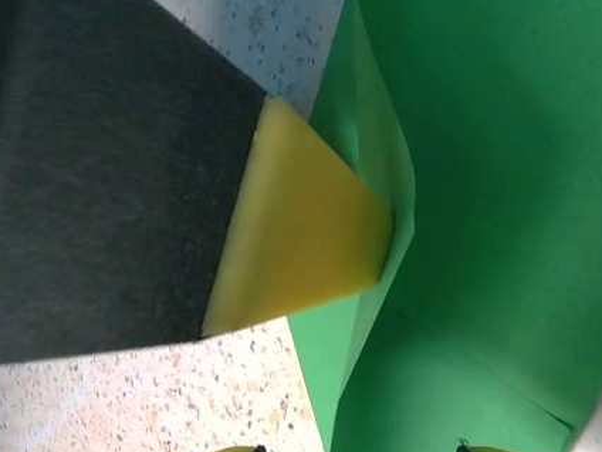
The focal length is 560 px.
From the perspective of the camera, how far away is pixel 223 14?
0.615ft

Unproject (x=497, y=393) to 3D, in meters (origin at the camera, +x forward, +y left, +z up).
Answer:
(0.114, -0.042, -0.036)

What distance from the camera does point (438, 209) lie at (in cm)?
12.7

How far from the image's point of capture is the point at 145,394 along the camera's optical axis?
22.1 centimetres

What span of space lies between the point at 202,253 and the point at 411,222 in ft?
0.154

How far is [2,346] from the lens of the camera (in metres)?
0.068

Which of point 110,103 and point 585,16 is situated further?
point 585,16

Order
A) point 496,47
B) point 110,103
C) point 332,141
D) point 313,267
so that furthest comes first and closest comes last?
point 332,141 → point 496,47 → point 313,267 → point 110,103

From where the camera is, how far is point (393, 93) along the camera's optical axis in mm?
137

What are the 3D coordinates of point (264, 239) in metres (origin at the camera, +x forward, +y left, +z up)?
(0.081, 0.005, -0.002)

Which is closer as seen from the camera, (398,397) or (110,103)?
(110,103)

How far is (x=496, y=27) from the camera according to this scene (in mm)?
118

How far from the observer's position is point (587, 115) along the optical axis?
0.103m

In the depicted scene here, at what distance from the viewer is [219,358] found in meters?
0.186

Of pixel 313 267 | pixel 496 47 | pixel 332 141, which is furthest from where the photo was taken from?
pixel 332 141

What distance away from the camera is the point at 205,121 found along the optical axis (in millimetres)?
76

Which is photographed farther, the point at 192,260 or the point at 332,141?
the point at 332,141

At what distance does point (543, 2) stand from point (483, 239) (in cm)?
4.9

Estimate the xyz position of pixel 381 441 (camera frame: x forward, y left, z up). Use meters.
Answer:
(0.134, -0.020, -0.054)

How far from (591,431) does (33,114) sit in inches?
4.18

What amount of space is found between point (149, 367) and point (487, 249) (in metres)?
0.150

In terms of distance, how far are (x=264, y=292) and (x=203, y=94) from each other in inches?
1.14
